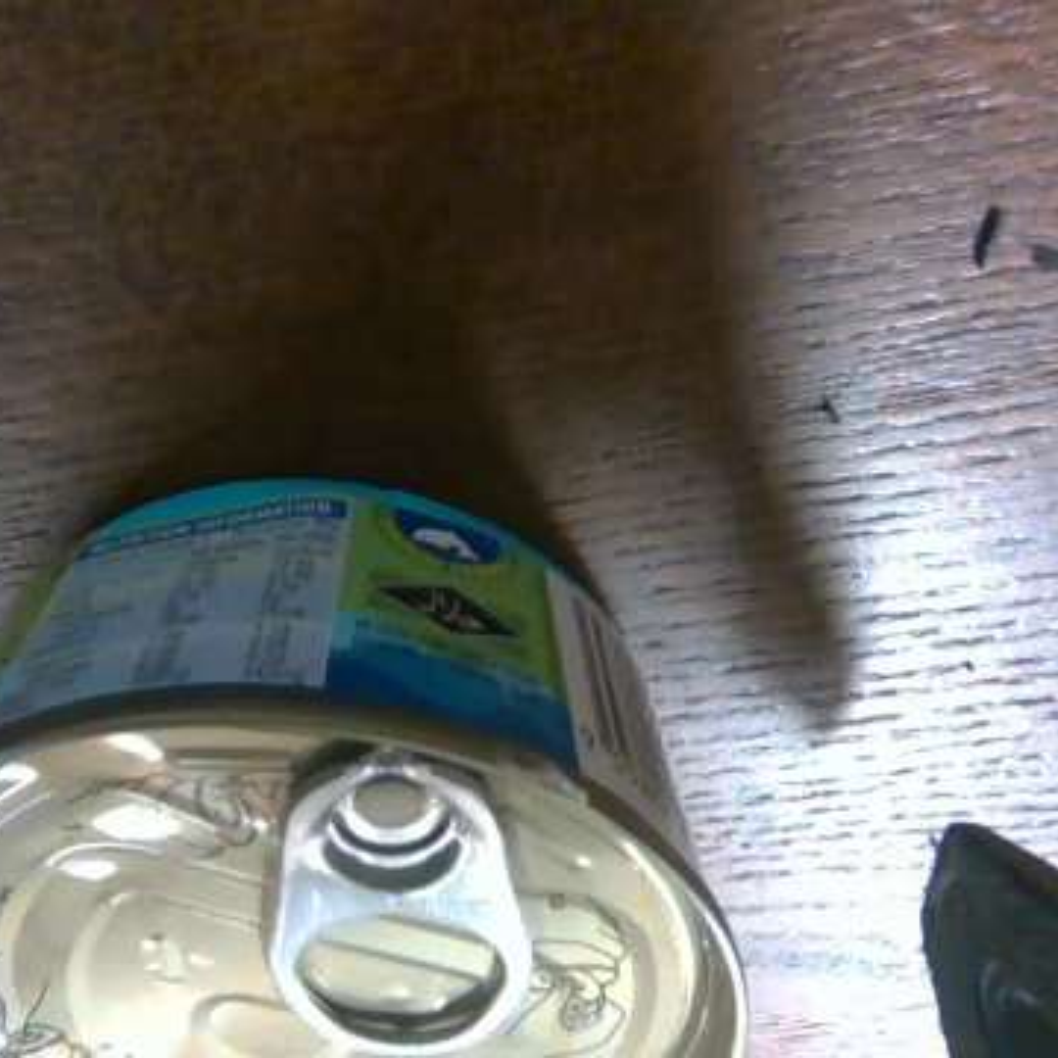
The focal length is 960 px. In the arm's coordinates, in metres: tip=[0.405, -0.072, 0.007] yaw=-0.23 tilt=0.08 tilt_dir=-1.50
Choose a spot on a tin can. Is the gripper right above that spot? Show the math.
Tin can: at (277, 827)
Going straight down, the gripper lands at: (439, 875)
Error right in the picture ≈ -0.012 m
Error up in the picture ≈ 0.023 m
Picture right, in the arm's axes = (cos(yaw), sin(yaw)) = (cos(-0.23), sin(-0.23)) = (0.974, -0.228)
Picture up, in the arm's axes = (-sin(yaw), cos(yaw)) = (0.228, 0.974)
Move = error right * picture right + error up * picture up = -0.012 * (0.974, -0.228) + 0.023 * (0.228, 0.974) = (-0.006, 0.025) m
Target = tip + move = (0.405, -0.072) + (-0.006, 0.025) = (0.399, -0.047) m
Length of the move = sqrt((-0.006)^2 + 0.025^2) = 0.026 m
Lined up (within 0.02 m)? 0.026 >= 0.02, so no
